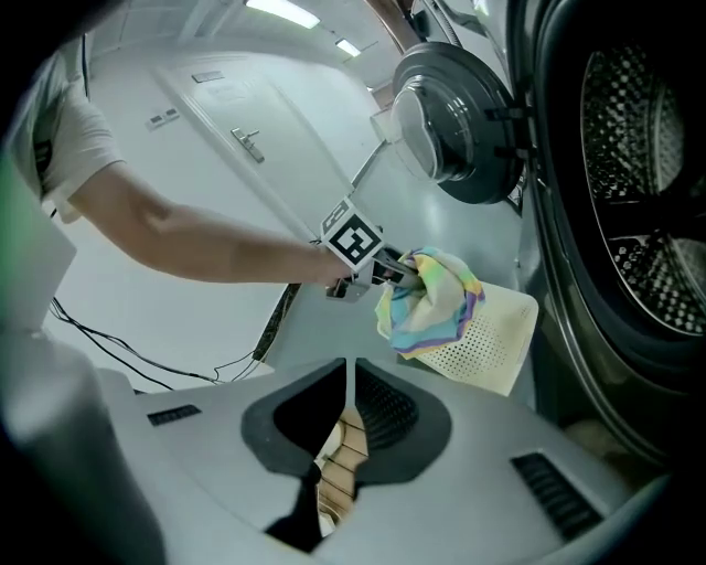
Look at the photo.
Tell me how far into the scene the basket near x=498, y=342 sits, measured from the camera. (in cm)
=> Somewhere near 39.3 cm.
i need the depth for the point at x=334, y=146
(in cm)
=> I'd say 172.7 cm.
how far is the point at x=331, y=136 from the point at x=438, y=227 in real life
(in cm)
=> It comes to 189.1 cm.
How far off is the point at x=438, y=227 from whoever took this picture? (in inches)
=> Depth: 32.4 in.
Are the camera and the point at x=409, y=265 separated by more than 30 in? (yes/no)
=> no
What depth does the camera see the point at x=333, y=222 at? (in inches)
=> It's about 8.6 in away.
